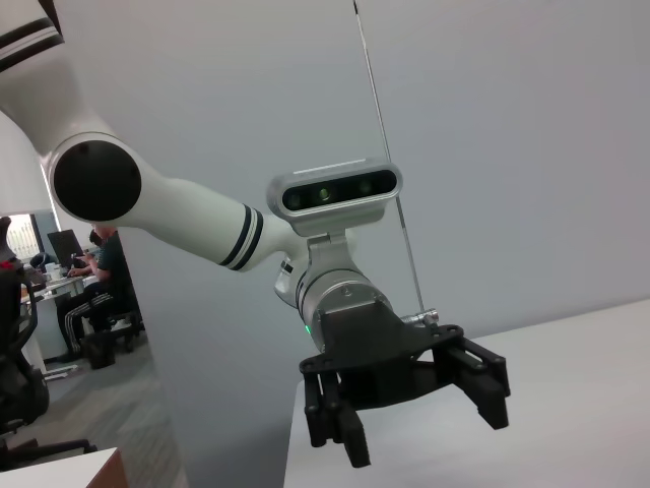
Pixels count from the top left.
**Question:** What's the depth to the point at 631,436 in inches?
**Answer:** 21.2

**Question:** Of the two, the point at 11,92 and the point at 174,103, which one is farther back?
**Answer:** point at 174,103

**Question:** Compute the depth of the point at 233,19 in camera coordinates. Use inches.
**Answer:** 32.1

